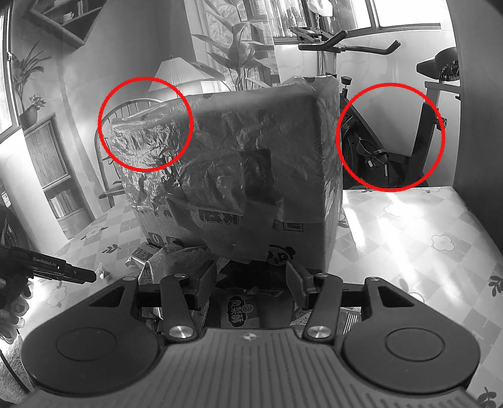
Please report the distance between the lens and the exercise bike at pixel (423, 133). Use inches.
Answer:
26.1
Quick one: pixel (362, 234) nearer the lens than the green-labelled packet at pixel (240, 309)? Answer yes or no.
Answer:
No.
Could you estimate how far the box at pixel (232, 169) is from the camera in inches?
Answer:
8.5
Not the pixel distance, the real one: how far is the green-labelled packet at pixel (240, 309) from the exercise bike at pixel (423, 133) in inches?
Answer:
34.3
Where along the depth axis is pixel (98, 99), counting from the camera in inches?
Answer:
28.8
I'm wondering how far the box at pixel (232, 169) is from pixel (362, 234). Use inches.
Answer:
8.9
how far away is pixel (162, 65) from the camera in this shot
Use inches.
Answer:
30.7
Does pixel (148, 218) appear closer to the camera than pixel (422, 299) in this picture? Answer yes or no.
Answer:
No.
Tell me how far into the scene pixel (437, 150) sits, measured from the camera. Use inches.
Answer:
32.8
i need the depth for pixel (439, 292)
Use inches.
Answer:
7.6
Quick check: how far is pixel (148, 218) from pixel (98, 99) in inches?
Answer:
30.0
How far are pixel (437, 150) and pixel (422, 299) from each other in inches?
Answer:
40.1
